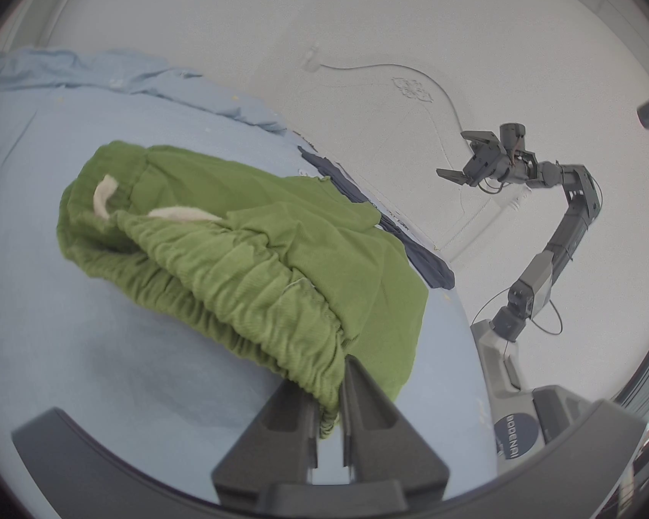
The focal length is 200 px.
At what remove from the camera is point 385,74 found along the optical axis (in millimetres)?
723

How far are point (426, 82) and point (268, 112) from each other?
74.3 cm

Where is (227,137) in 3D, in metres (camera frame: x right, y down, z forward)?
(-0.199, -0.247, 0.337)

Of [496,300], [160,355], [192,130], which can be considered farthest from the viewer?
[496,300]

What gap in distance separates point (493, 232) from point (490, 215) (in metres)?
0.076

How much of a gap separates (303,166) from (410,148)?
574 mm

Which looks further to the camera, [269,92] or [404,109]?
[269,92]

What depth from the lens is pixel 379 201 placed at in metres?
0.906

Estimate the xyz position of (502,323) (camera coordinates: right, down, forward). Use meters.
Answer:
(0.450, 0.166, 0.384)

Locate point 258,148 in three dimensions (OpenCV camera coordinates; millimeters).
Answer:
(-151, -252, 402)

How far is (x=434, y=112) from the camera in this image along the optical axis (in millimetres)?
689

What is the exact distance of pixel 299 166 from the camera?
0.486 meters

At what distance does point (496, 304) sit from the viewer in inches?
28.70

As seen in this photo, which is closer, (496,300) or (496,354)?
(496,354)

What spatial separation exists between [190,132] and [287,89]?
112.0 cm

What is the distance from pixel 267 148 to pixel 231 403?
0.515 m

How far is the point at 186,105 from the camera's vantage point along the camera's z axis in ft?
1.152

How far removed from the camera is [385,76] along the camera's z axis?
72.6 centimetres

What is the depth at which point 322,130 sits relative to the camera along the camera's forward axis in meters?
0.954

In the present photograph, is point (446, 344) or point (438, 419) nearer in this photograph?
point (438, 419)

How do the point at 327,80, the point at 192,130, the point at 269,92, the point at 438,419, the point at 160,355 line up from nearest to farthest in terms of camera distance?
1. the point at 160,355
2. the point at 438,419
3. the point at 192,130
4. the point at 327,80
5. the point at 269,92

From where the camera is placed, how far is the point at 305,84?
92.5cm

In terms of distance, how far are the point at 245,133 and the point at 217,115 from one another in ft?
0.388
